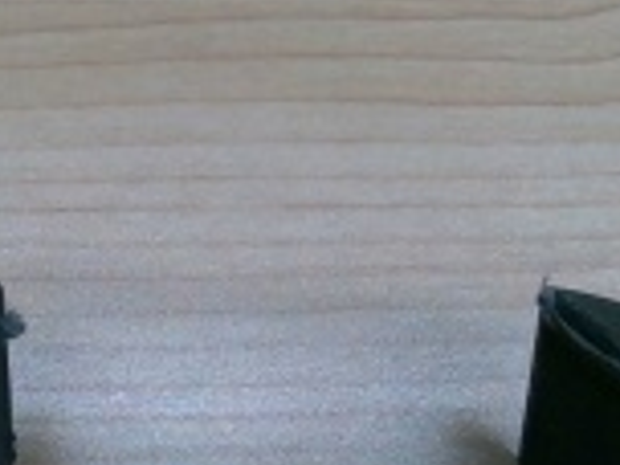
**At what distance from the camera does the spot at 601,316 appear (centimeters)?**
8.8 centimeters.

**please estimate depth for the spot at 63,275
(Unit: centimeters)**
11.6 centimeters.

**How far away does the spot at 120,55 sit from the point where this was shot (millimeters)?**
139 millimeters.

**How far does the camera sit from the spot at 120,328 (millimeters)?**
113 millimeters.

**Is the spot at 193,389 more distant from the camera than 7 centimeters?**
Yes.

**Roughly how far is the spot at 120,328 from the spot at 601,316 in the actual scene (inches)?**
2.3 inches.

